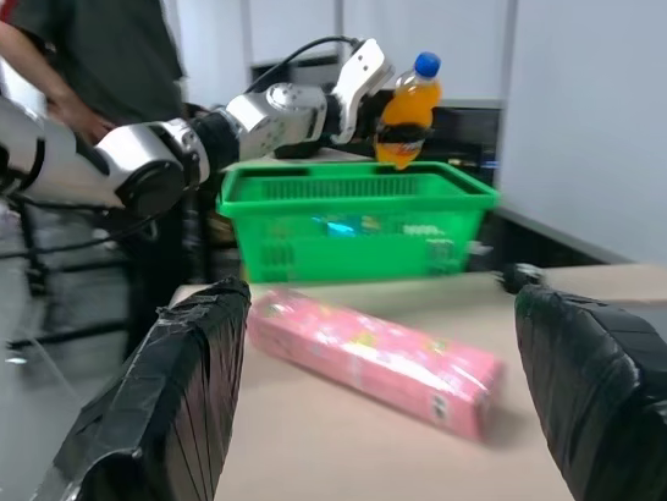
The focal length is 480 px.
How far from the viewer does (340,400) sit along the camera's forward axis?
41.6cm

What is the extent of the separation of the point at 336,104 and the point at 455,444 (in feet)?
1.132

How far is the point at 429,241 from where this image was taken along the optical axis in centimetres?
68.3

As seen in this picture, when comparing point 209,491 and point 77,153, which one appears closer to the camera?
point 209,491

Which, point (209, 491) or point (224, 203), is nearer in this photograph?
point (209, 491)

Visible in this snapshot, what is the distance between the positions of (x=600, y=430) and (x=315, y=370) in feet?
1.320

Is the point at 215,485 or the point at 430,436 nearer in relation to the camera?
the point at 215,485

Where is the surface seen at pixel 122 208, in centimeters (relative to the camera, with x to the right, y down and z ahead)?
(-18.1, -3.6, 41.2)

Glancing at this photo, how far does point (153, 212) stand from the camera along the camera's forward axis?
0.428m

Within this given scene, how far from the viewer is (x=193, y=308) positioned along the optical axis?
83 millimetres

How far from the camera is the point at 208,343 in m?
0.073

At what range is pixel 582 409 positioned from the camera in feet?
0.240

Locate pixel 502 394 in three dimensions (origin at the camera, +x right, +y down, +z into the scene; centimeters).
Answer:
(14.8, 12.6, 41.9)

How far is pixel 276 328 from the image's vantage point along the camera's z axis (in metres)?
0.472

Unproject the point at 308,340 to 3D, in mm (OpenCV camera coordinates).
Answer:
(-23, 84, 450)

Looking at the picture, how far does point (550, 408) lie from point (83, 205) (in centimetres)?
39.4

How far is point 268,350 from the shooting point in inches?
19.14

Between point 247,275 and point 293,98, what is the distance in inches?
10.88

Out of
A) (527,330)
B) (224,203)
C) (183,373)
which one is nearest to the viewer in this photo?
(183,373)

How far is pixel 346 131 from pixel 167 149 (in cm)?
19.2

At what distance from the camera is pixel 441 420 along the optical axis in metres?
0.378

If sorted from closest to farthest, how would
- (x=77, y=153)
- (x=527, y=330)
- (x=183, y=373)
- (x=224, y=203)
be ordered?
(x=183, y=373)
(x=527, y=330)
(x=77, y=153)
(x=224, y=203)

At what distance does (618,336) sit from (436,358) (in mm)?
332
